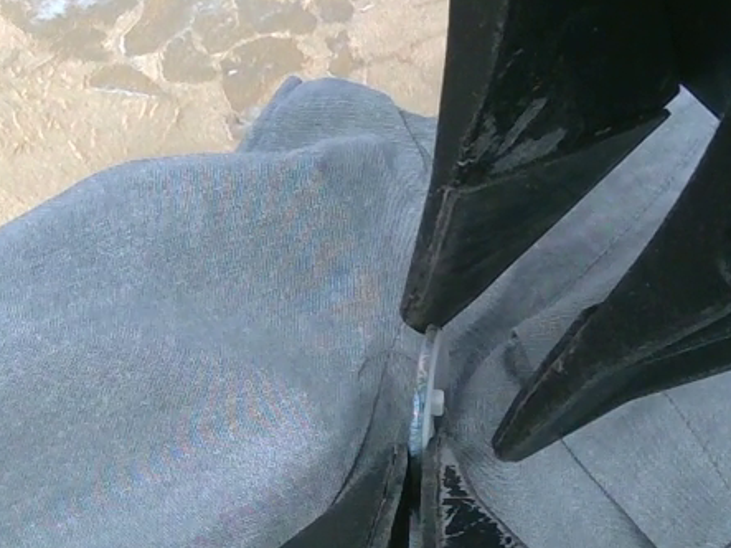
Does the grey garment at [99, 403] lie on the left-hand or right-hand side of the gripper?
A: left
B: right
A: left
